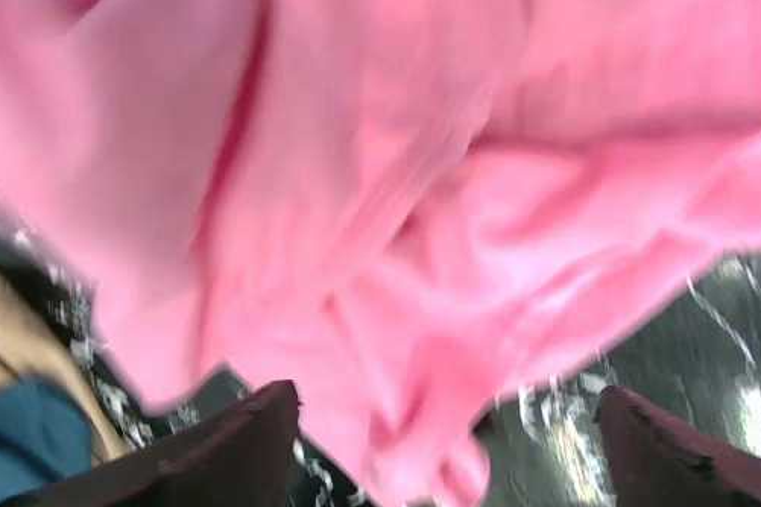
Centering the tool tip on the tan cloth at column 11, row 343 calls for a sideways translation of 9.4 in left.
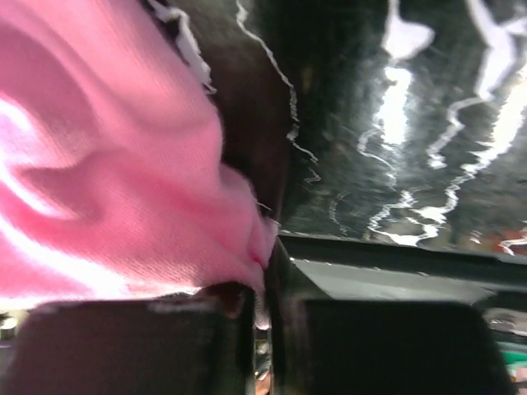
Centering the tool tip on the pink cloth at column 121, row 205 calls for a sideways translation of 1.3 in left.
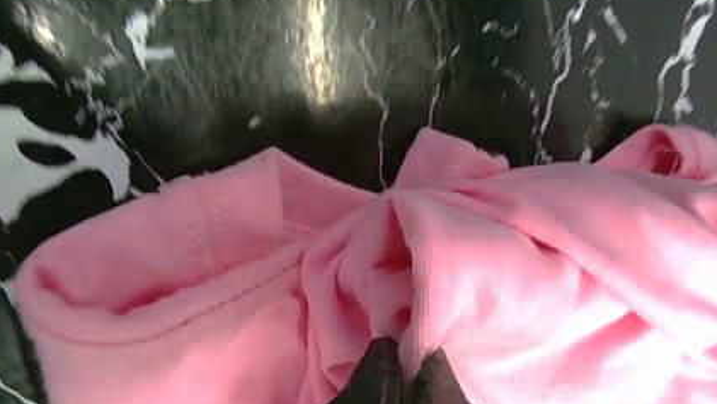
Centering the tool tip on the pink cloth at column 205, row 312 calls for a sideways translation of 1.8 in left.
